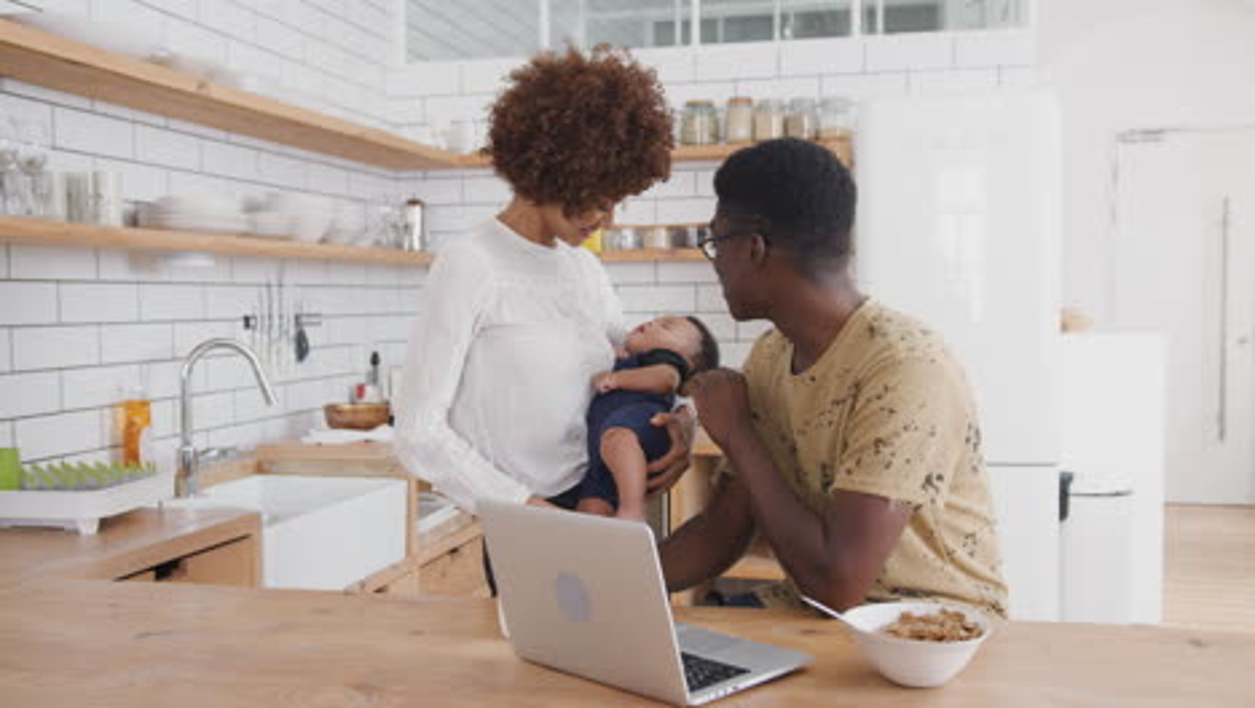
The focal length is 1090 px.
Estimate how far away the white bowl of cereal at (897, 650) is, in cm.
122.2
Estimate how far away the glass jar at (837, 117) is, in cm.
414.8
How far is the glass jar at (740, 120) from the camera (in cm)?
417.6
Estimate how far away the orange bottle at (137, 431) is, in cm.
286.5
